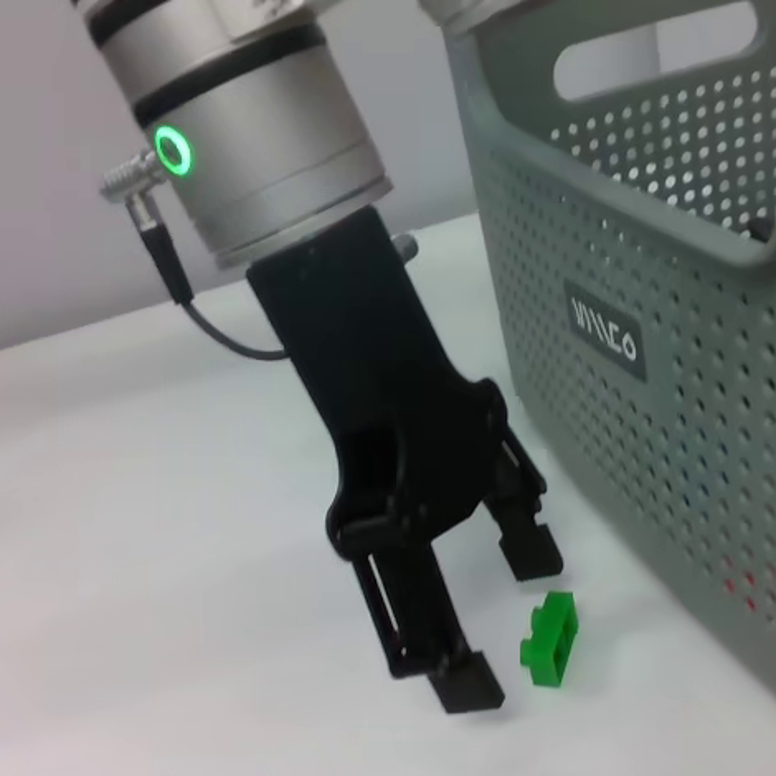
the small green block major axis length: 33 mm
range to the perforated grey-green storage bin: 260 mm
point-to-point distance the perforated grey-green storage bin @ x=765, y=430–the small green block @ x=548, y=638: 118 mm
